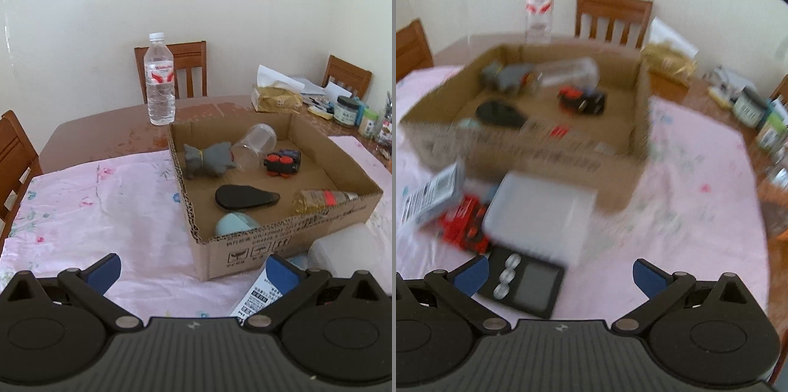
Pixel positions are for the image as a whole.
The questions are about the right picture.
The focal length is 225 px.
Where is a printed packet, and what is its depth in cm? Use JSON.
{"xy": [433, 193], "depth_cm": 19.3}
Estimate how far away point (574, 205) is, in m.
0.181
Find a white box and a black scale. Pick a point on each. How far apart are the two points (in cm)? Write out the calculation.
White box: at (539, 217), depth ≈ 17.6 cm
Black scale: at (527, 283), depth ≈ 17.9 cm
Offset in the image plane ≈ 5.7 cm
Depth offset = 17.9 − 17.6 = 0.3 cm
Distance = √(offset in the image plane² + depth offset²) = √(5.7² + 0.3²) = 5.7 cm
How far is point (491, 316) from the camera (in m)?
0.060
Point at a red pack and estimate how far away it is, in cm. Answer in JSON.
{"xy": [463, 223], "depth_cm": 18.2}
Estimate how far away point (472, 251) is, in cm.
18.1
